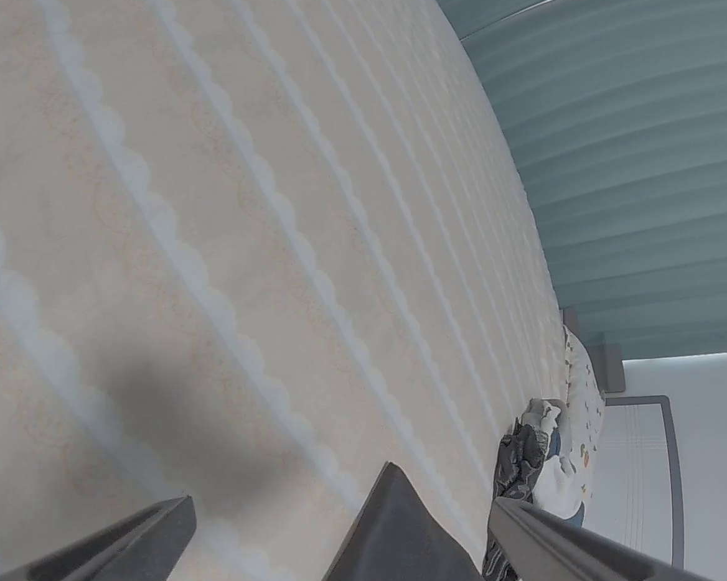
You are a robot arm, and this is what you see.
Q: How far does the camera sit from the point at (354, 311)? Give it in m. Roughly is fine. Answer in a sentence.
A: The camera is 0.24 m from the point at (354, 311).
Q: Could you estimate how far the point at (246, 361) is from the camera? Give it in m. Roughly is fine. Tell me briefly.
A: Somewhere near 0.16 m.
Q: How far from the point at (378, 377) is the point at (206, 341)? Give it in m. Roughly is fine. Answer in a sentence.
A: It's about 0.14 m.
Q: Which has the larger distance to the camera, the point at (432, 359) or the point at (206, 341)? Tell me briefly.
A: Looks like the point at (432, 359).
